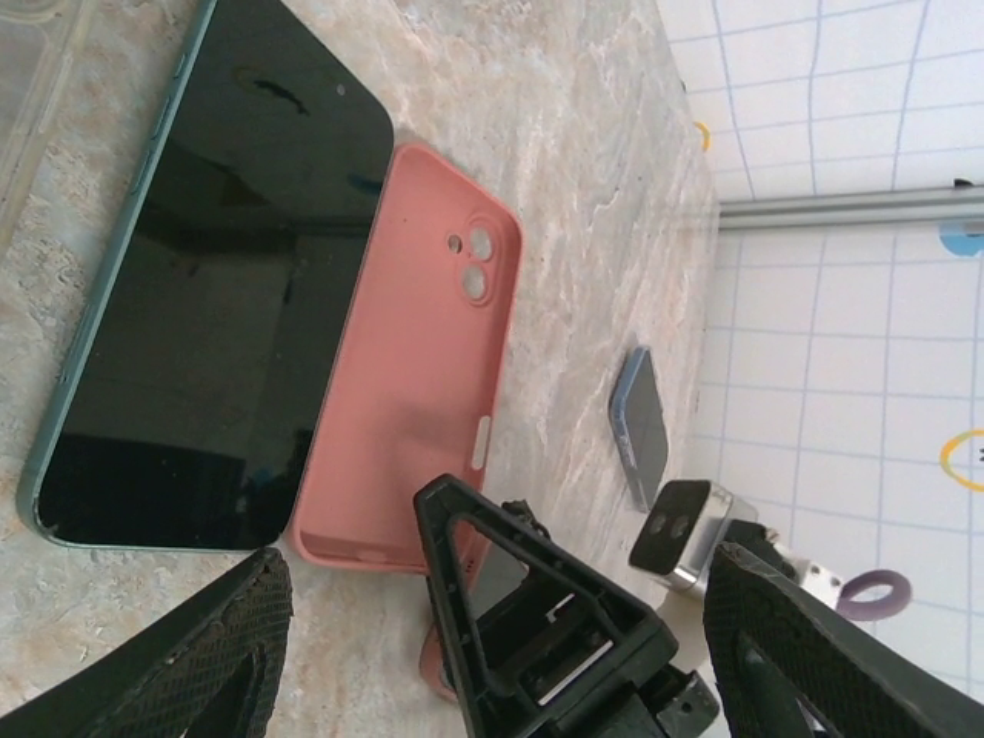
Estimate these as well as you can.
Does dragging the phone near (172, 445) rightward take it away from the middle of the image? Return JSON.
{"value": "no"}
Which way should I slide the crop box to centre the phone, left or right? Return JSON.
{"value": "left"}
